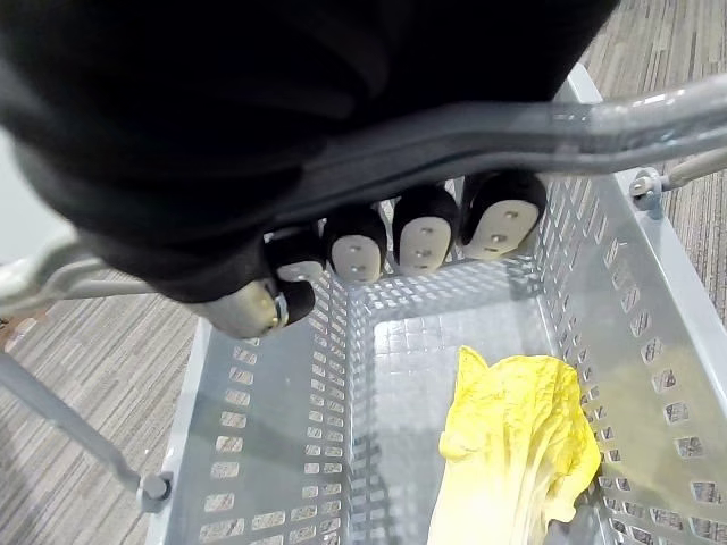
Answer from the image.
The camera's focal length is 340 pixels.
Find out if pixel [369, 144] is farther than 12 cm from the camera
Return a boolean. false
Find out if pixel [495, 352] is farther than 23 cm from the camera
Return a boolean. true
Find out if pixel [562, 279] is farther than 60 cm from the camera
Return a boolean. false
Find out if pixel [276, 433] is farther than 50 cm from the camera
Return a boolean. false
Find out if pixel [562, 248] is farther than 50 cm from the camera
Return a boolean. false
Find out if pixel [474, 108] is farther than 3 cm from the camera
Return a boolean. true
